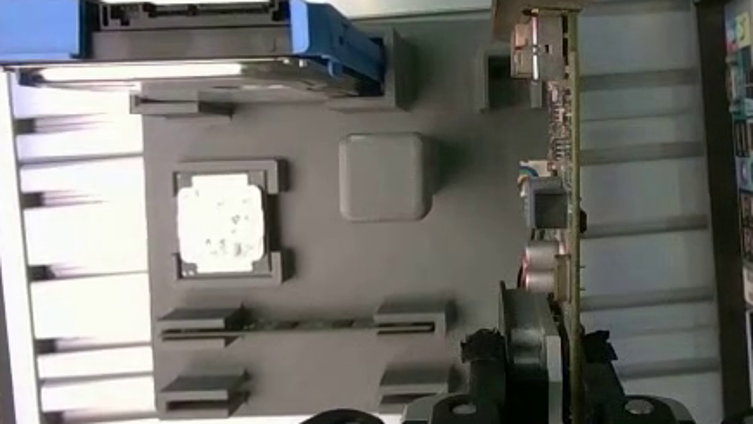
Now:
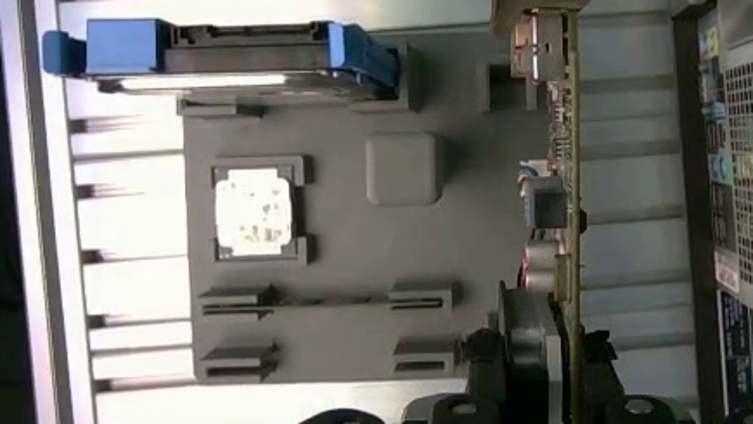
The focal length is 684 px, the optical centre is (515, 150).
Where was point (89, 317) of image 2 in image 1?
[37, 341]
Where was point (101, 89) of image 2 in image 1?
[21, 80]
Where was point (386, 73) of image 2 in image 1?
[368, 64]
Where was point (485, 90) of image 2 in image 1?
[483, 86]
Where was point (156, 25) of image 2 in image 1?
[80, 1]
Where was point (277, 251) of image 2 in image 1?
[248, 268]
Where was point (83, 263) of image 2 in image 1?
[31, 280]
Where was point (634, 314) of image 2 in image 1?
[648, 337]
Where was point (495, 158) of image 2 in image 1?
[494, 163]
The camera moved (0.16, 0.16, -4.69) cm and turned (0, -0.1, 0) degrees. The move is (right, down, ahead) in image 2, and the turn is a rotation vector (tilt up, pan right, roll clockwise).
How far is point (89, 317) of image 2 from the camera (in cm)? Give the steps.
In image 1: (37, 341)
Lens distortion: small
Corrected for the turn = (37, 341) rotated by (0, 0.1, 0) degrees = (39, 341)
Disparity in x = 39 - 89 = -50 px
Pixels from centre = 39 - 515 = -476 px
Depth = (focal length * move right - pixels from centre * move ahead) / disparity = (684 * 0.16 - (-476) * (-4.69)) / (-50) = (109.44 - 2232.44) / (-50) = -2123 / (-50) = 42.5 cm
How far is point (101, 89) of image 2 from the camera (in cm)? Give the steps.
In image 1: (21, 80)
Lens distortion: too large to triangulate
Depth by eye ≈ 27.4 cm
